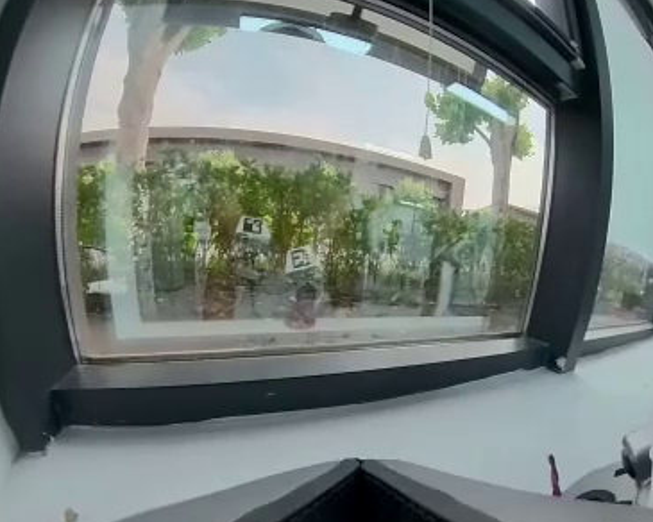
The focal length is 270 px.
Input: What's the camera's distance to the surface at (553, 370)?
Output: approximately 43.8 cm
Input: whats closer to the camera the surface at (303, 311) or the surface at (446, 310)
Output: the surface at (303, 311)
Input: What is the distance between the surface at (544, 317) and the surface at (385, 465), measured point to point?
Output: approximately 62.3 cm
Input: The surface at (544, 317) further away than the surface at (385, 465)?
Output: yes
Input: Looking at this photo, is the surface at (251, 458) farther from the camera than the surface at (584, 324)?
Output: no
